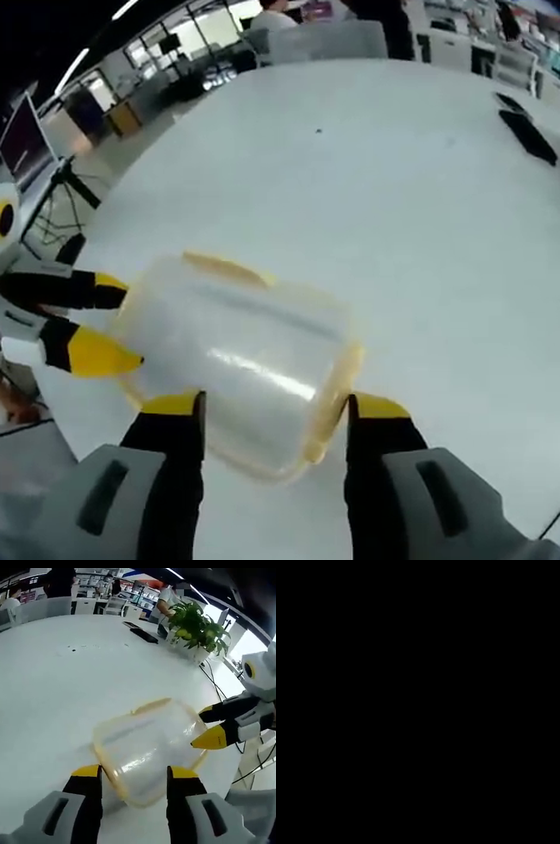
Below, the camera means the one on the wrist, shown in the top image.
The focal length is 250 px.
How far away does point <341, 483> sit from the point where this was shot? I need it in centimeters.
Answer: 13.4 cm.
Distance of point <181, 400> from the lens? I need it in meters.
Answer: 0.094 m.
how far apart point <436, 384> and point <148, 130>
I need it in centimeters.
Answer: 439.6 cm.
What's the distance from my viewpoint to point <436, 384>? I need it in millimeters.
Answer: 150 mm.
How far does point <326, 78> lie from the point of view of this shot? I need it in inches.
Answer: 19.0 in.
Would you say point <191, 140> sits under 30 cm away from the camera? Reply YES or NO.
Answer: NO.
